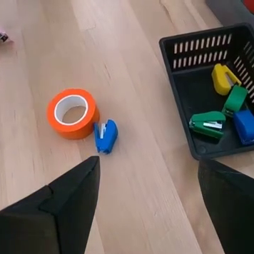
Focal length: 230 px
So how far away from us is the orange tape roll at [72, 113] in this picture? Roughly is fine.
Around 12 inches
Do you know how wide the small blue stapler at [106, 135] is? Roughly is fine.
Around 1 inch
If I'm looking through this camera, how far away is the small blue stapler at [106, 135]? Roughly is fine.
Around 11 inches
